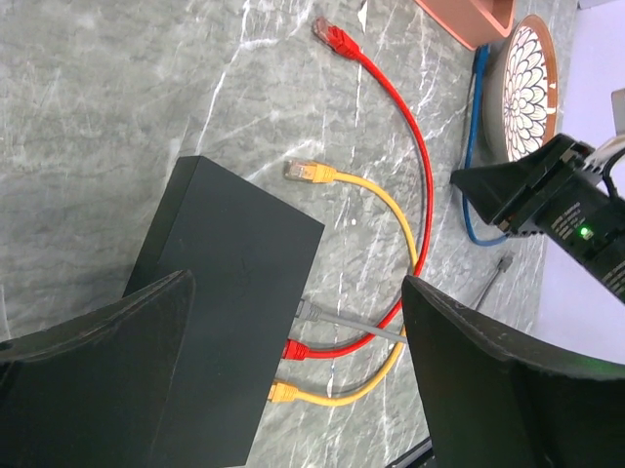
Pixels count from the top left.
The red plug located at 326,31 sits 20 cm from the gripper's fingertips.
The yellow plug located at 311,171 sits 13 cm from the gripper's fingertips.
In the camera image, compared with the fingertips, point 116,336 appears lower.
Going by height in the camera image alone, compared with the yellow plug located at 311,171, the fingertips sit lower.
